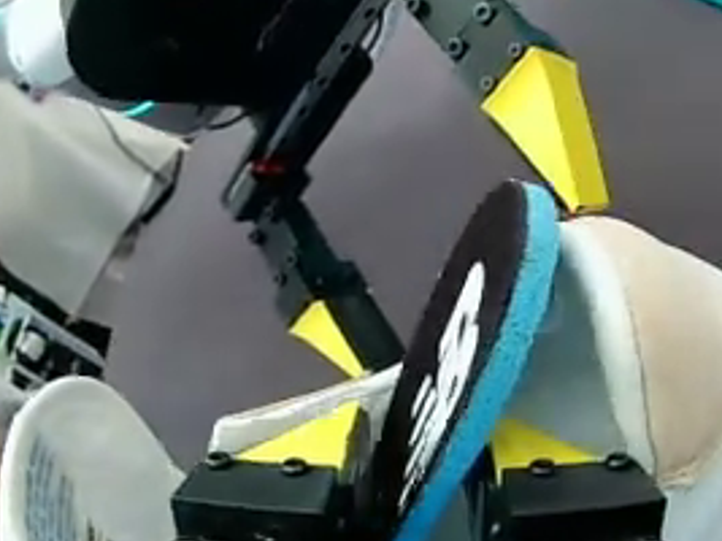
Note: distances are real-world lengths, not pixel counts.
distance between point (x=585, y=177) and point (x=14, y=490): 14.3 centimetres
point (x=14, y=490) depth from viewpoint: 9.5 centimetres
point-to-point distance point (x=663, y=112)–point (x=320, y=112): 16.9 centimetres
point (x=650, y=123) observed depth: 24.6 centimetres
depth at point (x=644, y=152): 24.0 centimetres
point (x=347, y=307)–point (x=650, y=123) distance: 17.6 centimetres
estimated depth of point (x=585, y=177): 12.3 centimetres
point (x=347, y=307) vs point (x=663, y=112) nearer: point (x=347, y=307)
